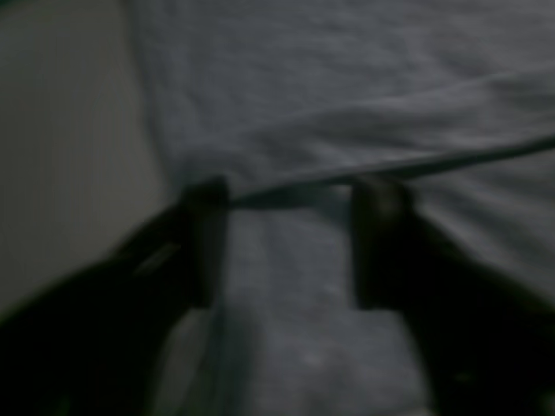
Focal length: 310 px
The 3D distance between the point at <211, 30> and the point at <363, 74> comes to 11 cm.
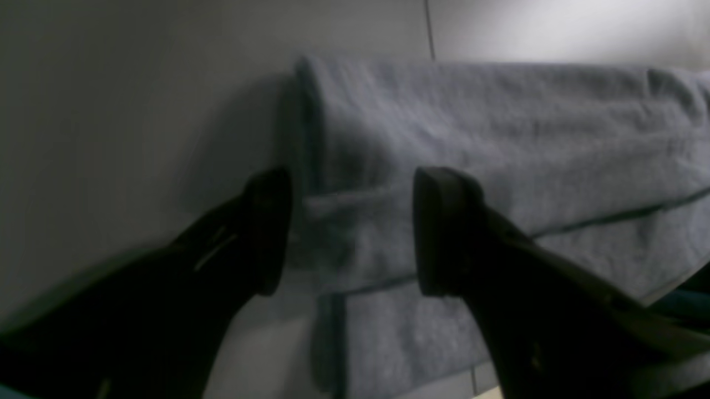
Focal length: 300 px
The 3D distance between the point at <56, 141> and the point at <117, 87> comes to 3 cm.
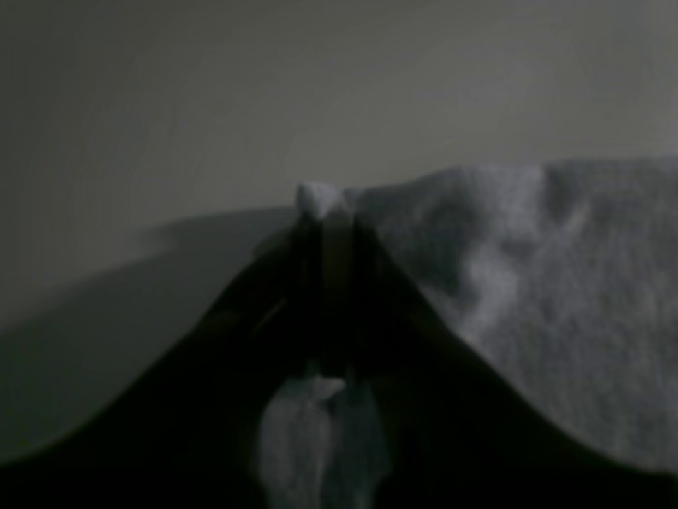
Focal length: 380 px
The 3D distance between the point at <664, 74> and the point at <393, 44> comes to 9 cm.
